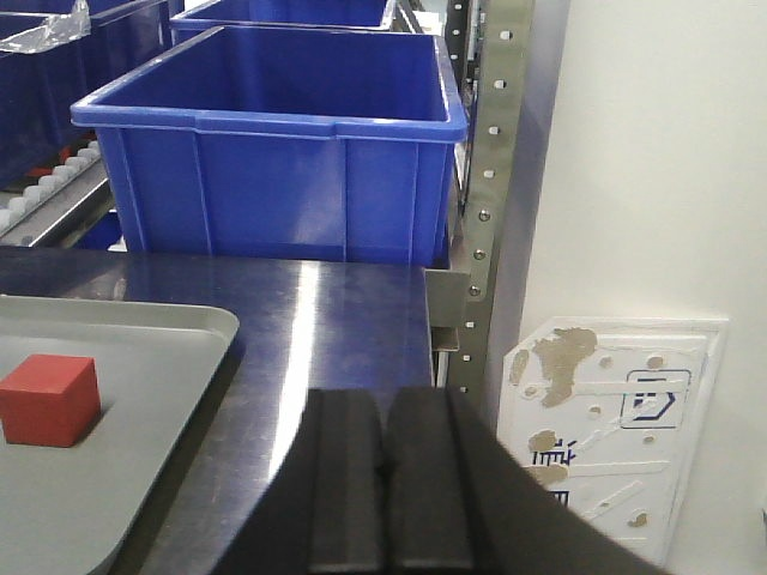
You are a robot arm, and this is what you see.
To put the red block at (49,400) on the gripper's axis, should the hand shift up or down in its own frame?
down
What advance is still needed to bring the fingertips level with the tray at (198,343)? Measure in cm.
26.4
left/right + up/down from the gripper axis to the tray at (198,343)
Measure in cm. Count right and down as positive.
-12.4, 12.4
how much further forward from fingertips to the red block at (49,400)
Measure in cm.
15.3
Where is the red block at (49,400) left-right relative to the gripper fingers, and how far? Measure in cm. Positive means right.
-16.2
